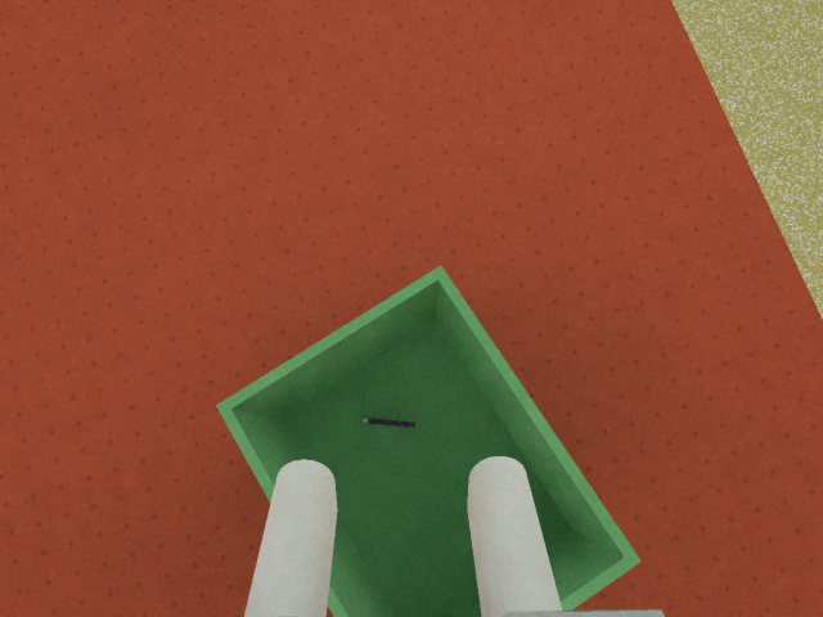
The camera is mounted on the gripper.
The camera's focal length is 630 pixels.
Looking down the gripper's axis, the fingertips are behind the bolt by 12.7 cm.
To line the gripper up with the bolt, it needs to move 0.6 cm left.
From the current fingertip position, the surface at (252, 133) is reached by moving 7.0 cm left, 1.4 cm up and 22.4 cm forward.
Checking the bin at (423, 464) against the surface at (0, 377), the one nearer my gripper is the bin.
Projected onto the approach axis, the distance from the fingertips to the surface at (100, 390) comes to 14.7 cm.
